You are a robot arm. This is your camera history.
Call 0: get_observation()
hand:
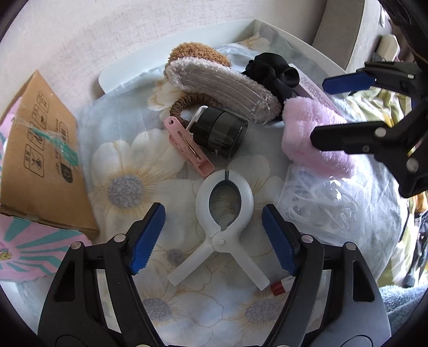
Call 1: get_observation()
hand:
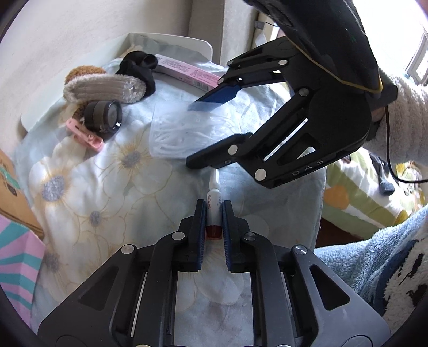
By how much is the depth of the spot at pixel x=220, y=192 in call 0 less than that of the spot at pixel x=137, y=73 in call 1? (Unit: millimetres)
46
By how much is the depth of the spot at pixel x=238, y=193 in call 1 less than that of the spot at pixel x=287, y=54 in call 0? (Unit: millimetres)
53
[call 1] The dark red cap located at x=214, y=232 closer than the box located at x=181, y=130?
yep
